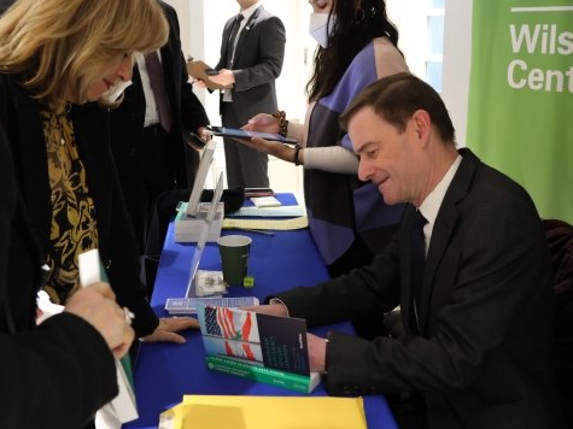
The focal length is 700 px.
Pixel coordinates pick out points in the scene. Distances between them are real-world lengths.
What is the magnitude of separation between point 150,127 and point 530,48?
1.65 metres

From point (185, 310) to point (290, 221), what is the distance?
3.17 ft

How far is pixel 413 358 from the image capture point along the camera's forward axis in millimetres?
1366

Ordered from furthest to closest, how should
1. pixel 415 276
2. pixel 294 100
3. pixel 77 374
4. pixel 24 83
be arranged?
pixel 294 100 → pixel 415 276 → pixel 24 83 → pixel 77 374

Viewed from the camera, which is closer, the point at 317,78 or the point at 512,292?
the point at 512,292

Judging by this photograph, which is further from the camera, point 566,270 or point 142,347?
point 566,270

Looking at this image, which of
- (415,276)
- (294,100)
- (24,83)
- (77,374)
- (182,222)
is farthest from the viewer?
(294,100)

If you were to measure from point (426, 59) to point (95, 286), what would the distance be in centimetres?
633

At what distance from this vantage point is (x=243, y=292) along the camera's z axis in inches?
75.0

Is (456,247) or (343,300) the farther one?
(343,300)

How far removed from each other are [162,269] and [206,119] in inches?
60.1

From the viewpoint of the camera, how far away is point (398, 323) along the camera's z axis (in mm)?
2195

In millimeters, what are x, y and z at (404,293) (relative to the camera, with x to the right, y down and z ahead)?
(269, 181, 1629)

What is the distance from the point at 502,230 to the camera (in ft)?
4.57

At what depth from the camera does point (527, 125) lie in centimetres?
249

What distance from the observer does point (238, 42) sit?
525cm

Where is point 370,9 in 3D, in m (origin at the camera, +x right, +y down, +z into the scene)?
(0.29, -0.72, 2.48)

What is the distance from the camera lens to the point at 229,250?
6.22 feet

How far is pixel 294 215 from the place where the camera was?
110 inches

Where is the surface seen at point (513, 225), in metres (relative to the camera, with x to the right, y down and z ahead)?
(0.44, 0.02, 1.40)

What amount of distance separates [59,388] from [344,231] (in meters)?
1.75

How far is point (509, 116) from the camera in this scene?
8.52 feet

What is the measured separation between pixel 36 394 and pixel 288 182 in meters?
6.15
